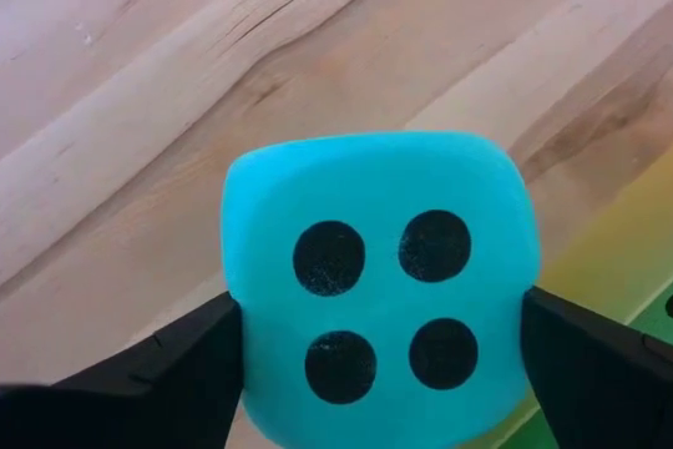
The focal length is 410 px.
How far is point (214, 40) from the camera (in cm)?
16.2
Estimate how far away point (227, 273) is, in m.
0.09
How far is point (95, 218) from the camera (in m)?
0.16
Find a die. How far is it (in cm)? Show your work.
Location: (379, 238)
Edges: (230, 291), (528, 288)
Apparent size = √((528 − 230)² + (291 − 288)²) = 298 px
Actual size ≈ 6.9 cm
Distance = focal length × actual size / apparent size = 410 × 6.9 / 298 = 9.5 cm
